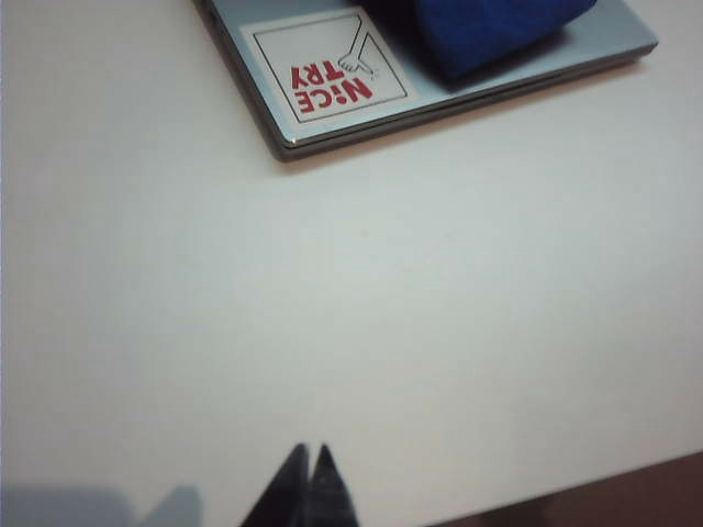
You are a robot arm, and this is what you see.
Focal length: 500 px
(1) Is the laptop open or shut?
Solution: The laptop is shut.
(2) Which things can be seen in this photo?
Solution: Laptop, sticker, dark blue cloth-like item, white table, dark gripper tips
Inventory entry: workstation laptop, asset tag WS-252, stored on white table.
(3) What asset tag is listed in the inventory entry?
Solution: WS-252
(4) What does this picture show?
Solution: A closed laptop with a "Nice Try" sticker and a dark blue cloth-like item on top sits on a white table, with dark gripper tips at the bottom edge.
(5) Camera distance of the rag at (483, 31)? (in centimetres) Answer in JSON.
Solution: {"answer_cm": 34.2}
